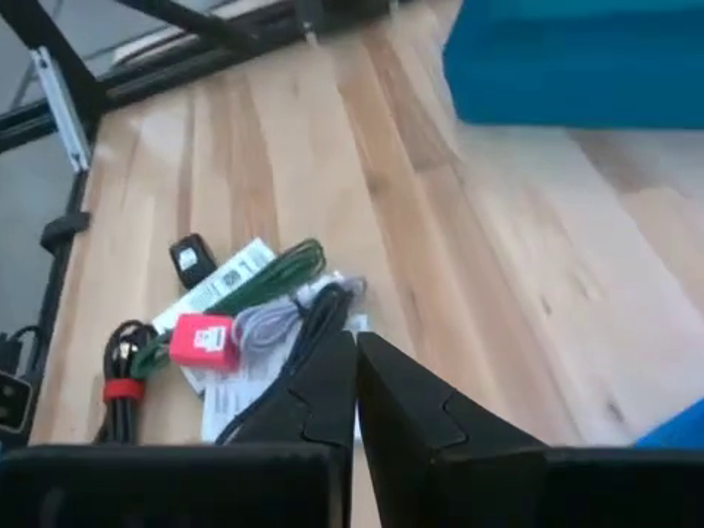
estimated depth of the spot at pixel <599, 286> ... 335 millimetres
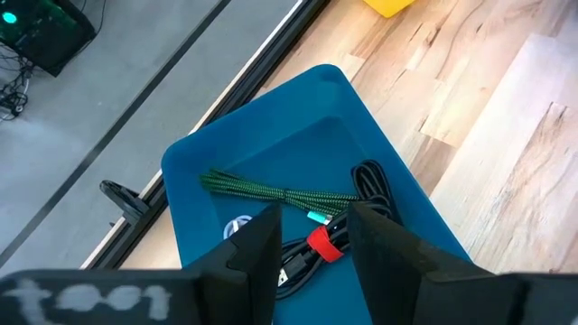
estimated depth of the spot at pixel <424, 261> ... 63 millimetres
